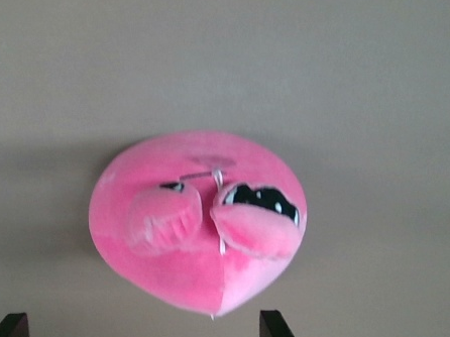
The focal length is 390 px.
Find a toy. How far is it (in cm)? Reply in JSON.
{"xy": [199, 212], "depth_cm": 23.6}
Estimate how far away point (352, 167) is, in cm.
41.1
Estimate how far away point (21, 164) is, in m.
0.402
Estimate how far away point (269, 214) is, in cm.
23.4
